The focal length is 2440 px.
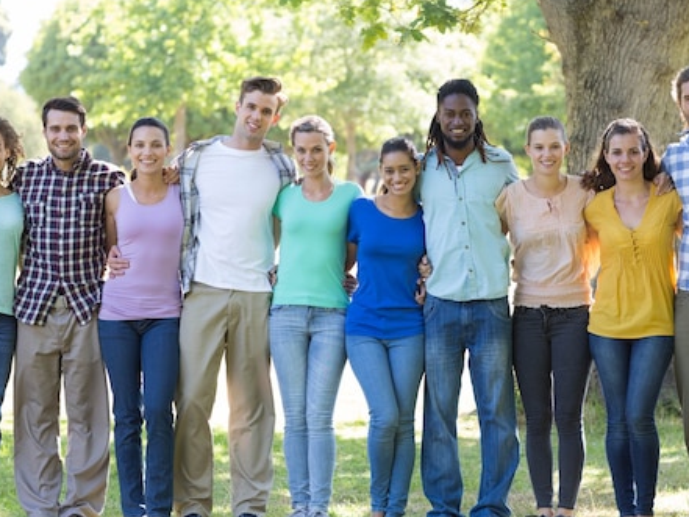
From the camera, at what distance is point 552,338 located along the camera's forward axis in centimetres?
1276

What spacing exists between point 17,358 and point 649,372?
3603 millimetres

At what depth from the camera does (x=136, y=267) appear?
13.1 meters

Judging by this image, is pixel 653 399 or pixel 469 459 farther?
pixel 469 459

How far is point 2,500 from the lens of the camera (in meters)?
16.0

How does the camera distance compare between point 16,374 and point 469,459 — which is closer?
point 16,374

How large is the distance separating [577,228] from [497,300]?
0.57 meters

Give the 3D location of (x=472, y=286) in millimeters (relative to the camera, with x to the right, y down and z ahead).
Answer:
(670, 147, 12736)

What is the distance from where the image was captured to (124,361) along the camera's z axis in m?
13.1

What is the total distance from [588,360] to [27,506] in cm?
330

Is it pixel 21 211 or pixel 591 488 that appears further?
pixel 591 488

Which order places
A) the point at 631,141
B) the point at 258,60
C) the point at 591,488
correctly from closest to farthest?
the point at 631,141
the point at 591,488
the point at 258,60

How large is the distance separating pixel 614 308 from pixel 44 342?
10.5ft

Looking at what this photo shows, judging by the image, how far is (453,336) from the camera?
12.8 metres

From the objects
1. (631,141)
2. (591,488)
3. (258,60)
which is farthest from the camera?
(258,60)

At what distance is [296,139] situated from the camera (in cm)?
1316

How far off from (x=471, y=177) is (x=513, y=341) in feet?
2.97

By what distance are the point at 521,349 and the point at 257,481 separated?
178cm

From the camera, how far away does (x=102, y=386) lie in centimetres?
1378

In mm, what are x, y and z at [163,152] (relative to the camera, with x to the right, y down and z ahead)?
(-982, -576, 13223)

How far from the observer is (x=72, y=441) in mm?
13841

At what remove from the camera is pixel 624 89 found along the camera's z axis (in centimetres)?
1997

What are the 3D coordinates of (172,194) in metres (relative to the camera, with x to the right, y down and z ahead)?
(-0.94, -0.35, 13.33)
